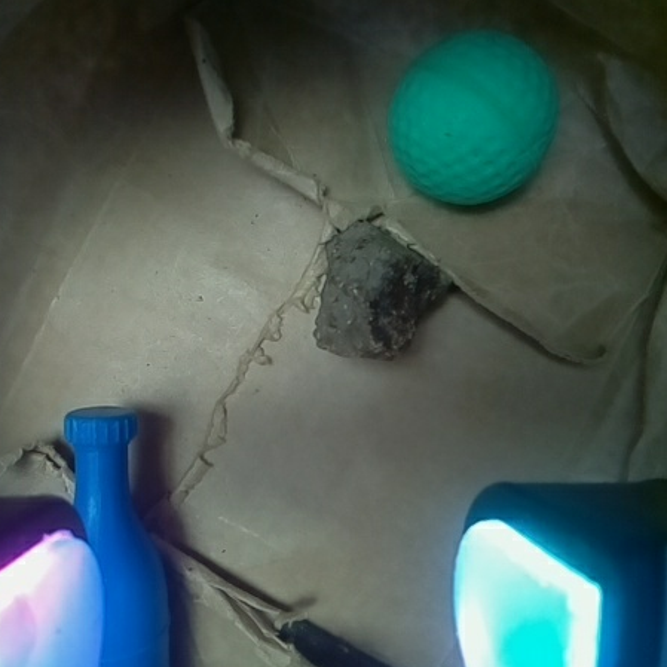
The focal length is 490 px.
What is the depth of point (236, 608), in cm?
13.6
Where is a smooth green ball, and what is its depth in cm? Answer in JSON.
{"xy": [474, 118], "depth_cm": 10.6}
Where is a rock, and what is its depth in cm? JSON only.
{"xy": [373, 290], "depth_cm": 10.7}
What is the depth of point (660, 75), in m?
0.11
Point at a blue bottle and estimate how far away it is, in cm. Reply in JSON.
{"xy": [119, 559], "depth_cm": 12.0}
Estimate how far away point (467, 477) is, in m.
0.14
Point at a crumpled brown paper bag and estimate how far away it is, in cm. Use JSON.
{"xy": [107, 290], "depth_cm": 14.7}
